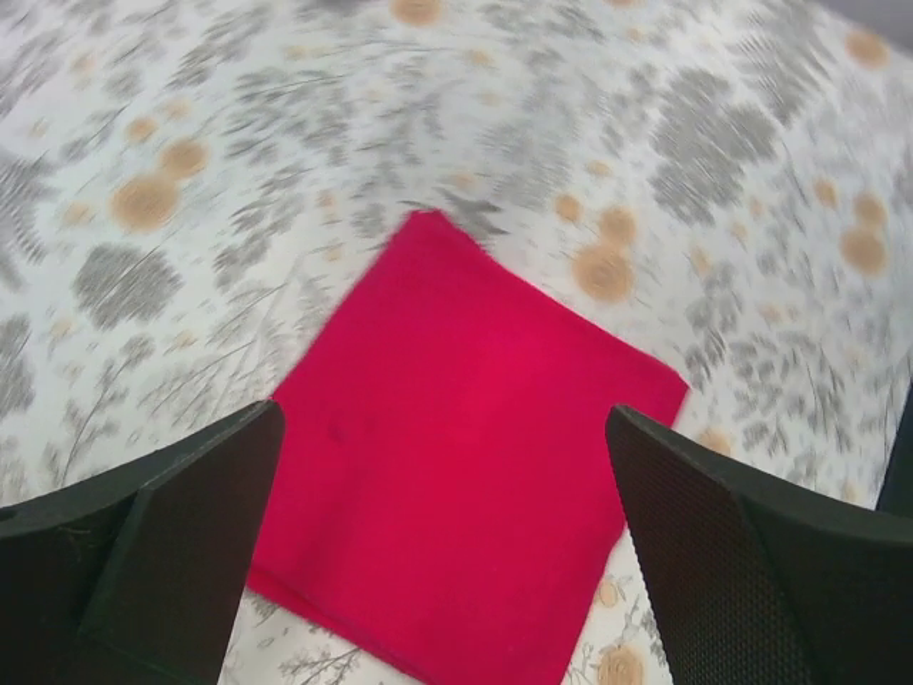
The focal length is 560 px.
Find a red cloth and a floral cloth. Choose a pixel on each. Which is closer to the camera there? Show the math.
Red cloth: at (442, 527), depth ≈ 31.6 cm
Floral cloth: at (689, 167), depth ≈ 43.7 cm
Comparison: 31.6 < 43.7
Closer: red cloth
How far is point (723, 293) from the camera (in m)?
0.405
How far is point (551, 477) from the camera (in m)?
0.331
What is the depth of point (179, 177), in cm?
37.7
